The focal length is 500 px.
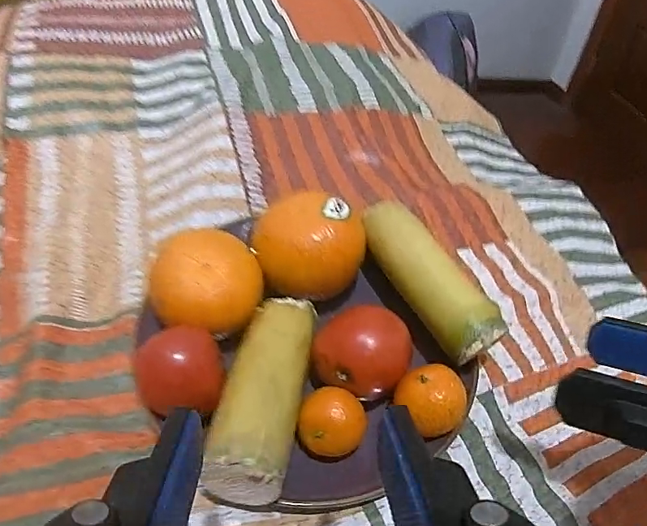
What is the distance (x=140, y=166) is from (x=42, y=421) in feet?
0.748

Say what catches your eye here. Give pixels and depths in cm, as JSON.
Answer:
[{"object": "dark plate", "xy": [340, 482], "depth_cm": 22.4}, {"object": "patchwork cloth", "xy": [64, 224], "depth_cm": 31.7}]

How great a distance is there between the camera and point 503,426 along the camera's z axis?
10.51 inches

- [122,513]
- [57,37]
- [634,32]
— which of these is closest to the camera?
[122,513]

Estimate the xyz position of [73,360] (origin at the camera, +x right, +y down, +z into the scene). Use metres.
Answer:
(-0.140, 0.054, 0.252)

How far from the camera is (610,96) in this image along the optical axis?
5.848 feet

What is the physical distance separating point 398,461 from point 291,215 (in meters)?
0.202

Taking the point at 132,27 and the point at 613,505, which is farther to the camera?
the point at 132,27

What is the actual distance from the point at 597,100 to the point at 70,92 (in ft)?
6.897

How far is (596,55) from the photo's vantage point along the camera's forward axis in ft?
5.835

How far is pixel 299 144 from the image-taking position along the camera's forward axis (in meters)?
0.416

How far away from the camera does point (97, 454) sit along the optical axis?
8.48 inches

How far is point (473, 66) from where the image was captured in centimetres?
139.6

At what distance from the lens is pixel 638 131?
5.582 ft

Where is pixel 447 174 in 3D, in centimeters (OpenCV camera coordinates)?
(11.4, -8.2, 44.2)

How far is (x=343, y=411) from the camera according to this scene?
230 mm

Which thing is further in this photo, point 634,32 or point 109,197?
point 634,32
